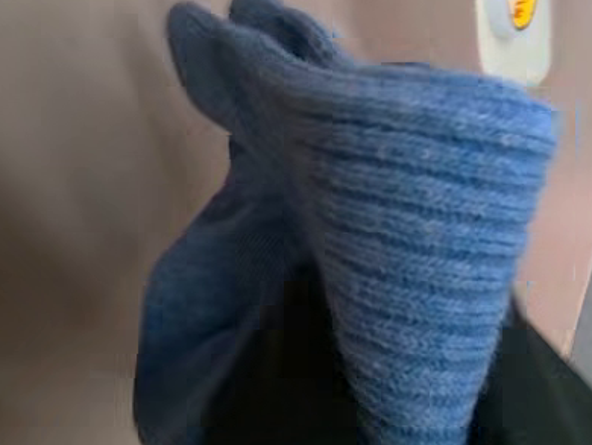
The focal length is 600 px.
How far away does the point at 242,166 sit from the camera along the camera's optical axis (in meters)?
0.117

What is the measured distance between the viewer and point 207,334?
0.113m

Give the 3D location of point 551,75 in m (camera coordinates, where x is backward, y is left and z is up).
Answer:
(-0.197, -0.088, 0.051)

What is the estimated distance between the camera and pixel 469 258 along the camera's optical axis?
55mm

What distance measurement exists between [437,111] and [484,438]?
0.030 meters

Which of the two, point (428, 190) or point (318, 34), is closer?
point (428, 190)

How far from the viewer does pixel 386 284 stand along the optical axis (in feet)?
0.182

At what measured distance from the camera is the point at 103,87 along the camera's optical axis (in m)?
0.143

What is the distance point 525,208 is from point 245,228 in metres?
0.064

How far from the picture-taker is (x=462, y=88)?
0.053 metres

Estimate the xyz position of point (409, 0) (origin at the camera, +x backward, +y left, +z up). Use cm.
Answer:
(-20.4, -4.0, 7.8)

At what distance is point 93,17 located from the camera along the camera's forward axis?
0.137m

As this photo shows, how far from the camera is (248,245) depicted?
112 millimetres

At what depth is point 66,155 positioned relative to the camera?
0.138 meters

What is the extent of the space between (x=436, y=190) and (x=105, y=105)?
110 mm

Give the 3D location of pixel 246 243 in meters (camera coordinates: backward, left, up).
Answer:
(-0.112, 0.009, -0.004)

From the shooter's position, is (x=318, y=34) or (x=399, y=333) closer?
(x=399, y=333)

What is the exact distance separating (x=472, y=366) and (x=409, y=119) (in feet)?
0.081

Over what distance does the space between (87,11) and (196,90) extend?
0.042 metres

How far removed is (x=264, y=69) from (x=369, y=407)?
0.038 meters
